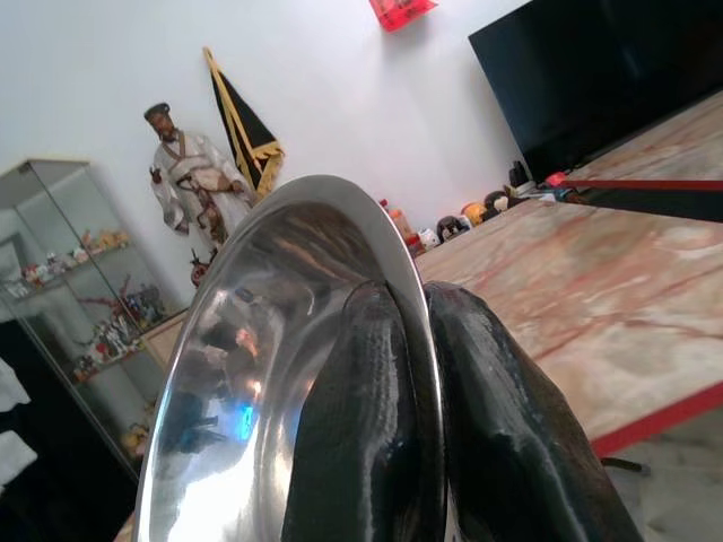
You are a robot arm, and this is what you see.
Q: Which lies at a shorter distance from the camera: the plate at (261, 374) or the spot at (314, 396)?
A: spot at (314, 396)
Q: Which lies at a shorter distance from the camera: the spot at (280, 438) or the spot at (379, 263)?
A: spot at (379, 263)
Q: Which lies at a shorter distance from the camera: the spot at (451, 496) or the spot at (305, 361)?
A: spot at (451, 496)
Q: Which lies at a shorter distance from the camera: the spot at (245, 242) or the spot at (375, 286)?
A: spot at (375, 286)
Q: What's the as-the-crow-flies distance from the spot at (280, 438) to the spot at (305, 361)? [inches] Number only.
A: 1.3
